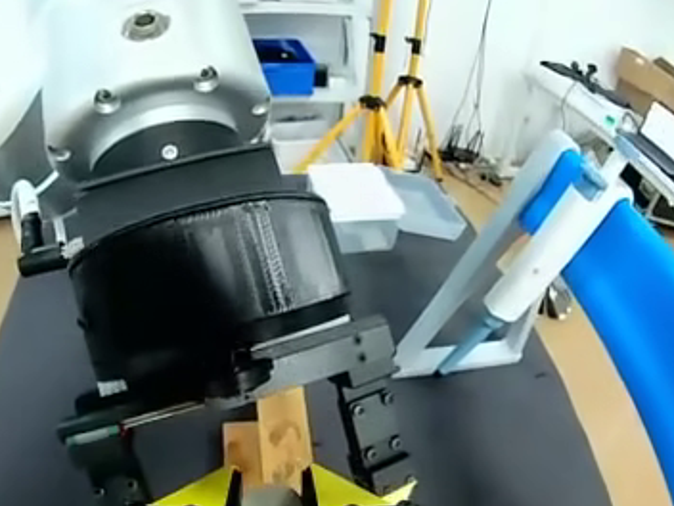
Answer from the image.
Let me know the depth of the spot at x=110, y=89. Roughly is fine. Reply in plain English.
Depth: 4 inches.

distance from camera to the spot at x=533, y=100? Roughly is fine. Reply in plain English.
94 inches.

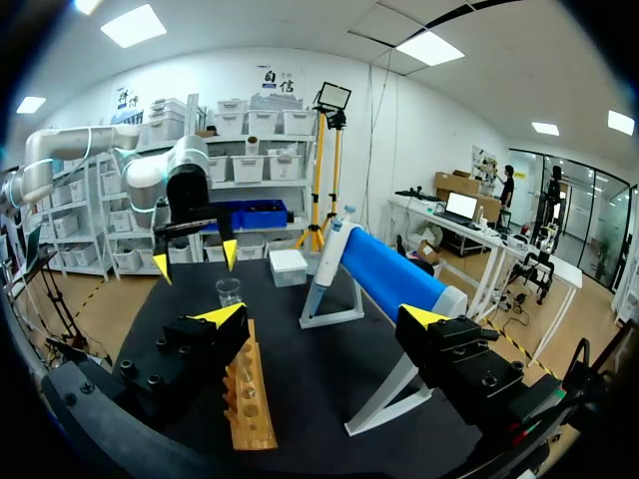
Let me know the depth of the spot at x=239, y=131. Roughly is fine. Reply in plain English.
Depth: 65 inches.

distance from camera to the spot at x=394, y=126? Roughly is fine. Reply in plain English.
99 inches.

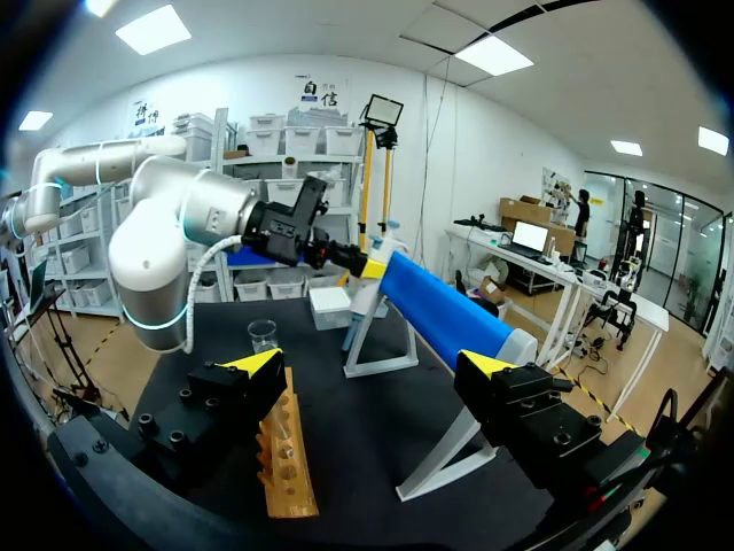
Let me know the depth of the spot at x=453, y=230. Roughly is fine. Reply in plain English.
Depth: 94 inches.

distance from camera to the spot at x=536, y=278? Roughly is fine. Reply in plain English.
105 inches.

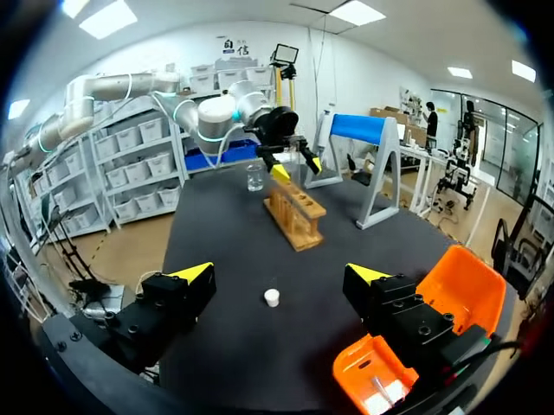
Let me know the depth of the spot at x=200, y=236. Roughly is fine. Reply in plain English.
Depth: 17 inches.

distance from camera to the spot at x=376, y=198? Roughly is fine. Reply in plain English.
22 inches.

